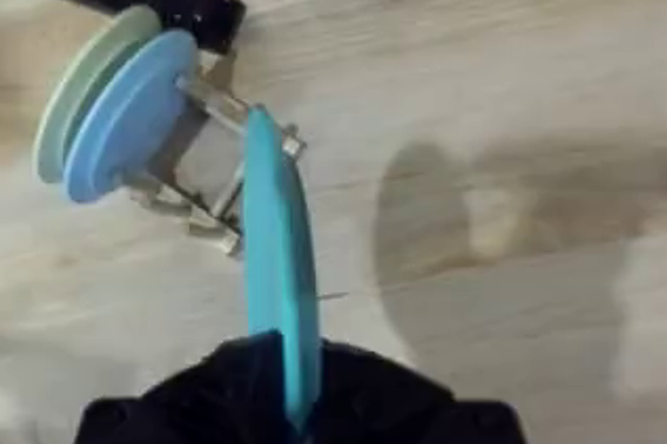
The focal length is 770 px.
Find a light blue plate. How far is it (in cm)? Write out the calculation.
Position in the image: (129, 120)
Endpoints: (78, 200), (189, 34)
Span in the image = sqrt((189 - 78)**2 + (200 - 34)**2) = 200 px
Real span ~ 10.9 cm
Depth = focal length * real span / span in the image = 770 * 10.9 / 200 = 42.0 cm
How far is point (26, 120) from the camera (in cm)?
52.4
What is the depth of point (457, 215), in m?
0.46
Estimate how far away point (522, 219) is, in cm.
45.2
